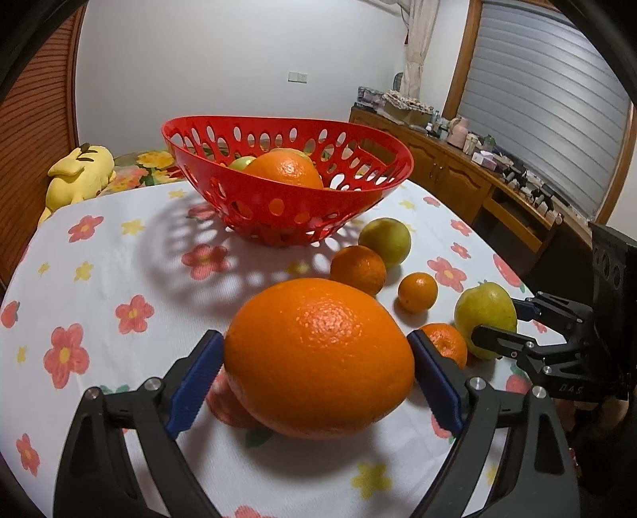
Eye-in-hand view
In terms of depth, which comes first from the camera: the spot at (351, 405) or the spot at (351, 446)?
a: the spot at (351, 405) b: the spot at (351, 446)
a: the spot at (351, 405)
What is the Euclidean distance between the spot at (290, 456) and the spot at (351, 405)?
a: 0.072 m b: 0.034 m
a: 0.072 m
Checking: how far is the spot at (245, 77) from my camera right now?
a: 0.392 m b: 1.457 m c: 2.809 m d: 0.756 m
b: 1.457 m
Can you tell how far the spot at (190, 228) is from the camera?
a: 0.398 m b: 0.073 m c: 0.129 m d: 0.227 m
d: 0.227 m
Let me know the depth of the spot at (202, 99).
a: 2.883 m b: 1.438 m c: 5.779 m
b: 1.438 m
Determine the distance from the spot at (190, 228) to the spot at (245, 77).
a: 3.041 m b: 1.947 m
b: 1.947 m
i need the depth for the spot at (496, 165)
a: 0.579 m b: 1.147 m c: 0.411 m d: 0.815 m
b: 1.147 m
distance the spot at (202, 99) and the spot at (351, 446)
a: 2.129 m b: 1.249 m
a: 2.129 m
